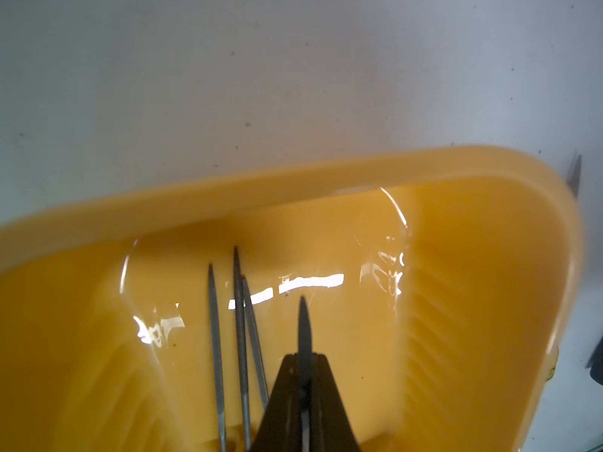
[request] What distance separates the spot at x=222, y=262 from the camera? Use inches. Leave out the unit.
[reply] 4.5
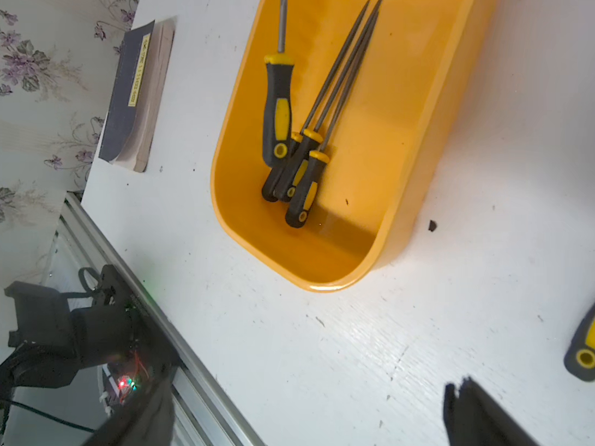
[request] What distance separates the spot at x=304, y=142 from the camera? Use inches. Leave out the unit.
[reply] 11.7
